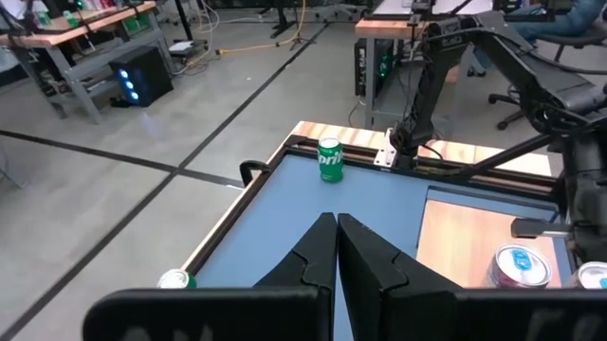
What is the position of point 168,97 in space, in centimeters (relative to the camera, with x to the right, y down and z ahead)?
(-140.9, -77.3, 310.8)

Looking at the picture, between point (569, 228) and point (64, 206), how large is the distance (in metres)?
2.596

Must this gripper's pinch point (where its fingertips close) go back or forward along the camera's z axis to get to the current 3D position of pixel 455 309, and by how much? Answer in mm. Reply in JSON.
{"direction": "back", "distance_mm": 74}

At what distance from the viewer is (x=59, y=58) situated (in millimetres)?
2456

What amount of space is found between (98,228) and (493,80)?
3.275m

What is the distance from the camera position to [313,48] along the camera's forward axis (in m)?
3.679

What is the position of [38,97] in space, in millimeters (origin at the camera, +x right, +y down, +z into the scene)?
(-3054, -864, 3451)

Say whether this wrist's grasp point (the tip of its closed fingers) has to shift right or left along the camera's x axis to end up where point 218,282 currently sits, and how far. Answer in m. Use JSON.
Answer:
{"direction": "left", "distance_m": 0.197}

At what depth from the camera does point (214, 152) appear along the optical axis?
7.636ft

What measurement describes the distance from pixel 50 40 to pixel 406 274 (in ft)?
10.375

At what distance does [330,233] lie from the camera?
0.087 metres

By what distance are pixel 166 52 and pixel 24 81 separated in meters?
2.060

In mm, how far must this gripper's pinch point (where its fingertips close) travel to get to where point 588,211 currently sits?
417

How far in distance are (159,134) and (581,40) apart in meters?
2.911

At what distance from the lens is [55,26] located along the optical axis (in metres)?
2.497

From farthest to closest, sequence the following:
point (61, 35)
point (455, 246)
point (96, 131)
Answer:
1. point (96, 131)
2. point (61, 35)
3. point (455, 246)

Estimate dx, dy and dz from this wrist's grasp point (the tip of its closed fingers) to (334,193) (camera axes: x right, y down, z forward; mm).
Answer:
(62, 35, 695)

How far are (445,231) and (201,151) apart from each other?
6.946ft

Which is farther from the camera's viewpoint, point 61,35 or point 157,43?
point 157,43

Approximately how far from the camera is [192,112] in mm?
2825

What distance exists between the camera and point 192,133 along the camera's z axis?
2563 mm

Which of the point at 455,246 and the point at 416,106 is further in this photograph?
the point at 416,106

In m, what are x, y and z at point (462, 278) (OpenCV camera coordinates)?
(0.243, 0.166, 0.476)

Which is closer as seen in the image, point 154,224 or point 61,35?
point 154,224

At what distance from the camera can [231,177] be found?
209.2cm

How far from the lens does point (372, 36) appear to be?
5.804 feet

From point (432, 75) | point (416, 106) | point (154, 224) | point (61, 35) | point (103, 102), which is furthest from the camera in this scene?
point (103, 102)
